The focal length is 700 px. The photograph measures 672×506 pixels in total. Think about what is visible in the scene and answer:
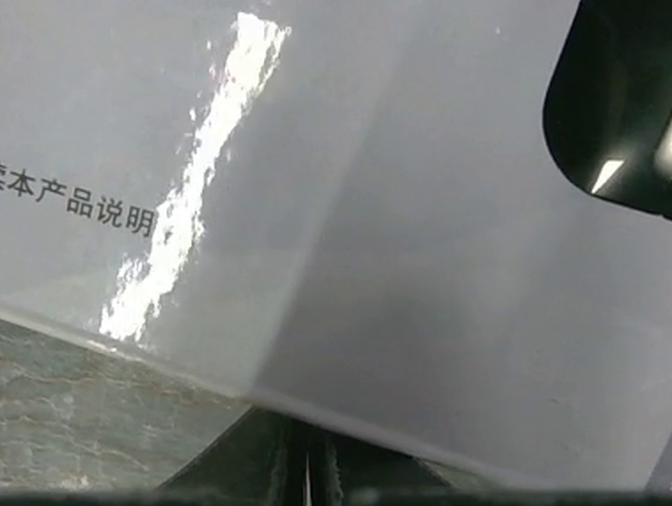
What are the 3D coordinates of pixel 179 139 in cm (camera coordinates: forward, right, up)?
(9.2, -2.1, 1.5)

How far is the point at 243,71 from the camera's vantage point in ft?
0.296

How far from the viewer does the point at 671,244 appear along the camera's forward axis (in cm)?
8.9

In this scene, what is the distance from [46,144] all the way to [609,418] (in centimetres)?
8.4

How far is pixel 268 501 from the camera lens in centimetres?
7.3

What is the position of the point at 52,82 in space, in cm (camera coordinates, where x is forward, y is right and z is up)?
(9.2, -3.8, 2.3)

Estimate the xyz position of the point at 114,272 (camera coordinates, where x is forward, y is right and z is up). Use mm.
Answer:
(95, -31, -3)

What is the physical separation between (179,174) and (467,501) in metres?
0.068

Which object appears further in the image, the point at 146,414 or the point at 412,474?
the point at 146,414

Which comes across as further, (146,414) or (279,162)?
(146,414)

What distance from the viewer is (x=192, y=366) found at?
96 mm

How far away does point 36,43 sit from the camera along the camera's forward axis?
3.62 inches

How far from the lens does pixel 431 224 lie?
91mm

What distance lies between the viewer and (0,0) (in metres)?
0.091

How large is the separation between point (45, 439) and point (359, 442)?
10.3 cm

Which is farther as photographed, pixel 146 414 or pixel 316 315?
pixel 146 414

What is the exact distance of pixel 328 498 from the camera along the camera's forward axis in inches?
3.05

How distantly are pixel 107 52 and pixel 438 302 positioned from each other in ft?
0.180

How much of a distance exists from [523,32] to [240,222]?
4.3cm

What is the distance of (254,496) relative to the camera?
76 millimetres
